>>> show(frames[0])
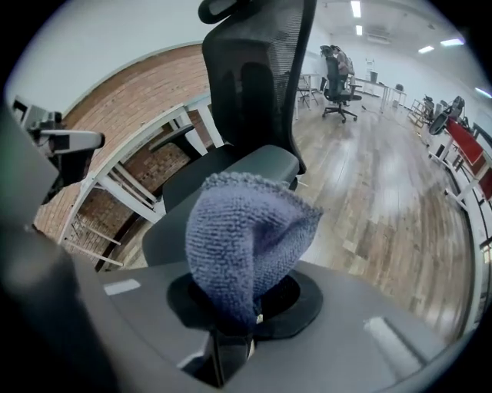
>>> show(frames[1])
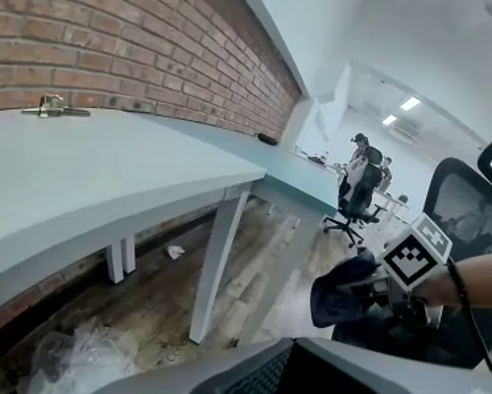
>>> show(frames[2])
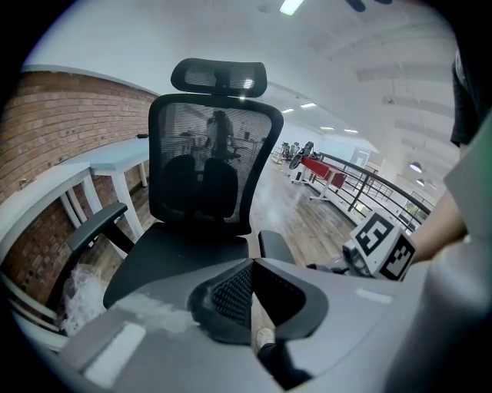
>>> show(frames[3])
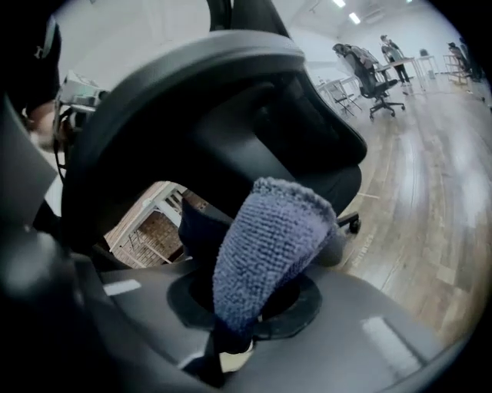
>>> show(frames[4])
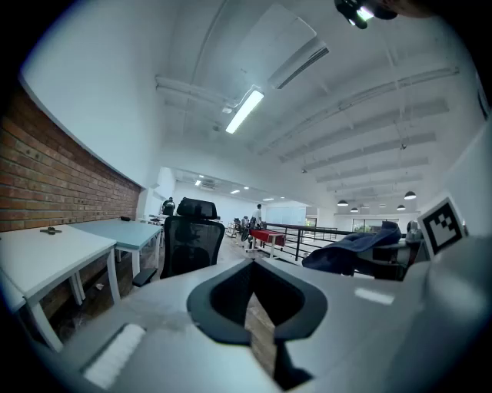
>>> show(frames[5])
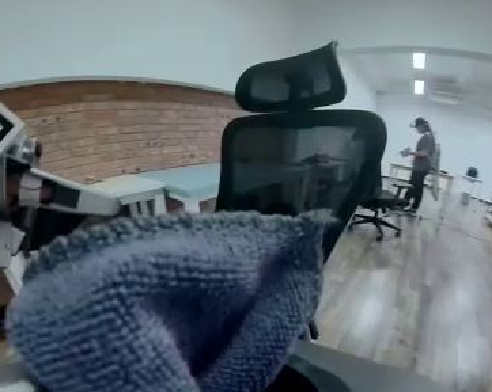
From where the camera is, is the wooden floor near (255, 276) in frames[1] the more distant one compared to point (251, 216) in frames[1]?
no
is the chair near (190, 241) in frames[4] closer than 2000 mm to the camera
yes
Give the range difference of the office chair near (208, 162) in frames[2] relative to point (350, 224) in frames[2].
-1317 mm
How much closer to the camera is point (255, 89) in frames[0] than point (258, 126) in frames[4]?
2393 mm
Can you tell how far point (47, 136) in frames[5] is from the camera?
967 mm
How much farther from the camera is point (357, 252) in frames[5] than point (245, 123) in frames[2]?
1451 mm
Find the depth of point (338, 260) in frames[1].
1805 mm
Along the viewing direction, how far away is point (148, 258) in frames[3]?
1406 mm
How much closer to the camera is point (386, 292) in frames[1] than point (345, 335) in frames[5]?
703 mm
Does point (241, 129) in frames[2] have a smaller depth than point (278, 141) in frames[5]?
yes
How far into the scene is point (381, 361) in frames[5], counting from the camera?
748 mm
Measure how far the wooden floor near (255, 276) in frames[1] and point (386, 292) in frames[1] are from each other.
1108 mm
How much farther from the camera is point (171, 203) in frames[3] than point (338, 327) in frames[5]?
318 mm
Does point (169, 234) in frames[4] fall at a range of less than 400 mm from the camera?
no
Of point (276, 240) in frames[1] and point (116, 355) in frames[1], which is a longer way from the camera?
point (276, 240) in frames[1]
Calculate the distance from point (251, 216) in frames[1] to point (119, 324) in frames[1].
1540 mm
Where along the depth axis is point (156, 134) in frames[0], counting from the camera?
904 mm
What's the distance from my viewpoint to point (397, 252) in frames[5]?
1825 mm
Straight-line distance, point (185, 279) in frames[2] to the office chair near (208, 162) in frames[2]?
407 mm
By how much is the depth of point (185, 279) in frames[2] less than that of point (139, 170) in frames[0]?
996 mm
